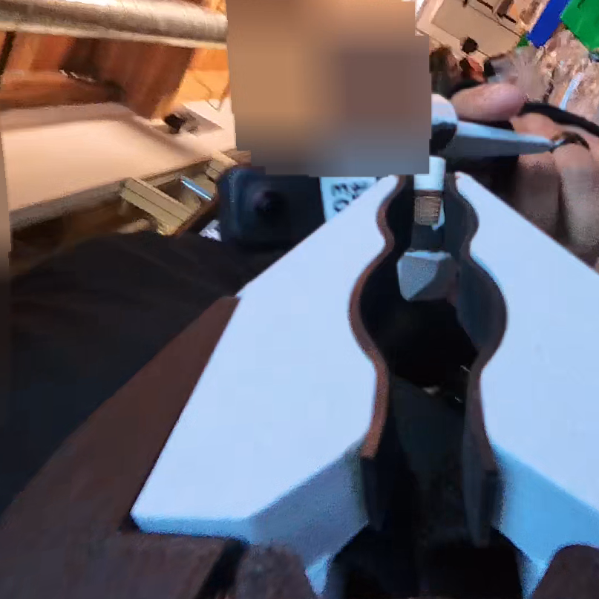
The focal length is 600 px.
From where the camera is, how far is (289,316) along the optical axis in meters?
0.094

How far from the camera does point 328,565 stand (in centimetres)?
26.5

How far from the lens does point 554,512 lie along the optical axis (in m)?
0.064

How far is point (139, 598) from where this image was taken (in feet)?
0.213

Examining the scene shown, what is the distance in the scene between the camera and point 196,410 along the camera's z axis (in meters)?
0.082
